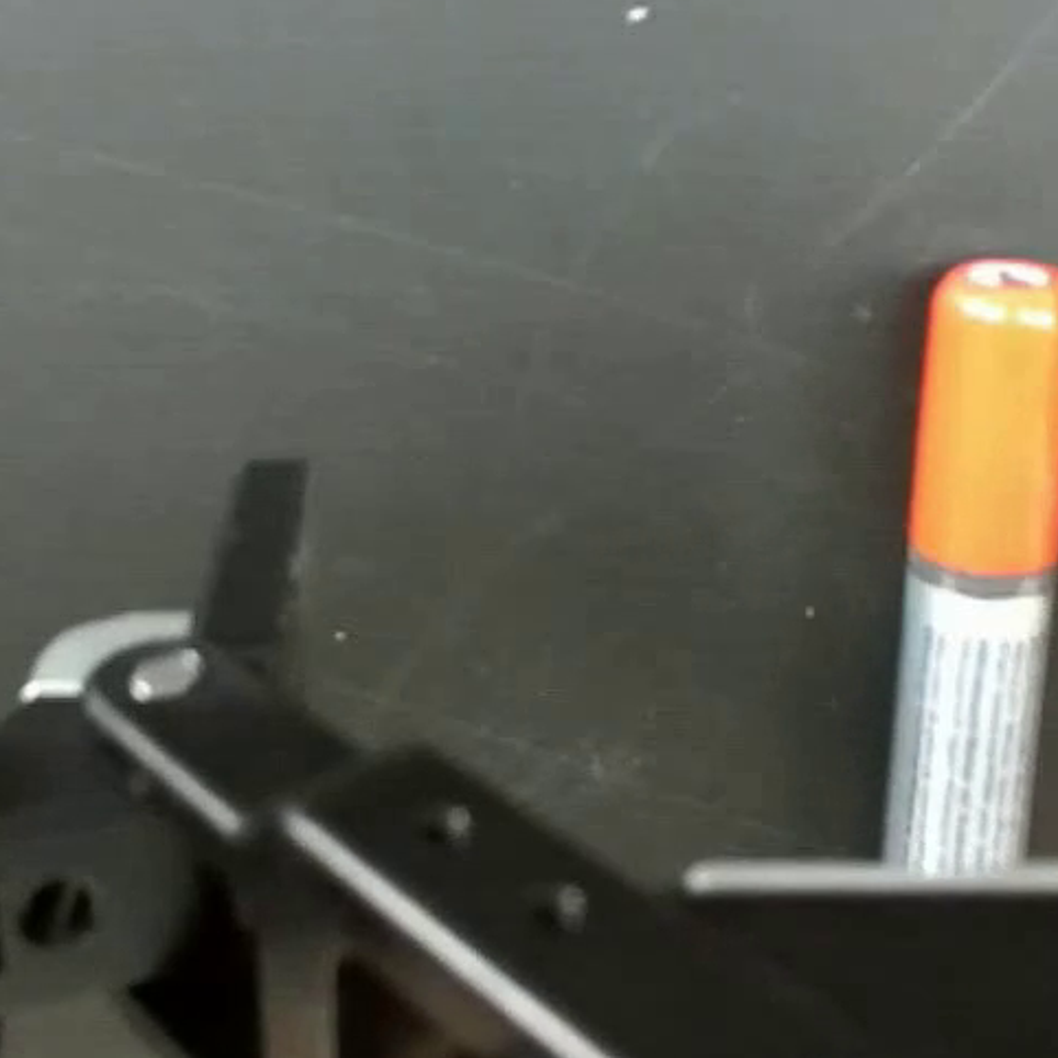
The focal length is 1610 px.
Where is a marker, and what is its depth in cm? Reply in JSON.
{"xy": [984, 587], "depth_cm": 19.4}
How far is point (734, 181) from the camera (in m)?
0.205
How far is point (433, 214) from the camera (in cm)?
20.9
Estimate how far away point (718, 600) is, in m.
0.222
